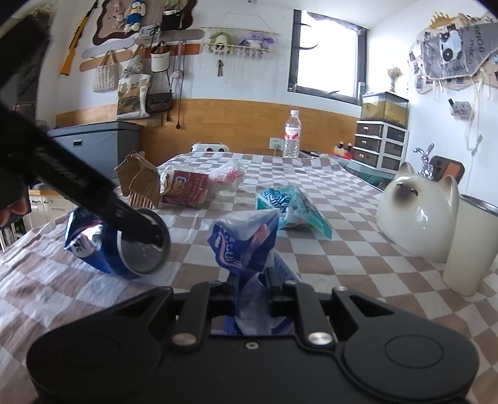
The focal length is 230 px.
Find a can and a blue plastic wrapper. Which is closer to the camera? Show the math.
Can: at (102, 246), depth ≈ 14.5 cm
Blue plastic wrapper: at (298, 211), depth ≈ 28.3 cm
Compare the depths: 14.5 < 28.3
Closer: can
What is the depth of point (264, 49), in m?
1.358
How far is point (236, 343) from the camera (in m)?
0.056
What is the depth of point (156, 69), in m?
1.368
